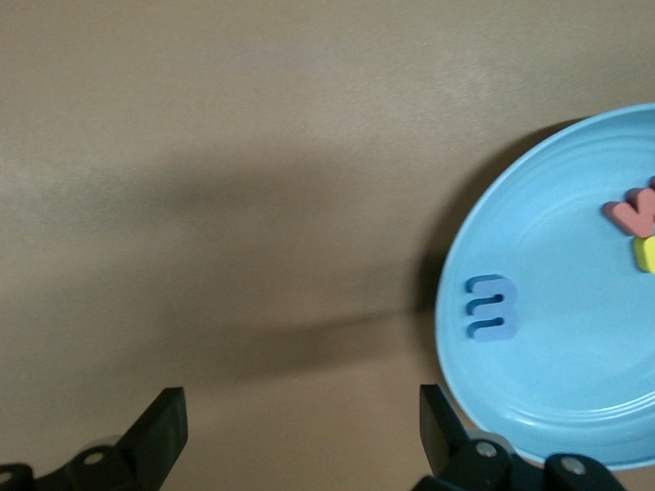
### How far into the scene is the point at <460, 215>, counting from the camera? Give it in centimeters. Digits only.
21.0

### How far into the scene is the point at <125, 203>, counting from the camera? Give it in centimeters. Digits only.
20.8

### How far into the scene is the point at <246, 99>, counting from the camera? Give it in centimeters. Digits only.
19.7

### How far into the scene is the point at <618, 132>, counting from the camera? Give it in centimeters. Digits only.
19.0

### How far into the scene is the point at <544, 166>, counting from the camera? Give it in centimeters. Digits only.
19.6

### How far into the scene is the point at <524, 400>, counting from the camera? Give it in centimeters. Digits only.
22.9

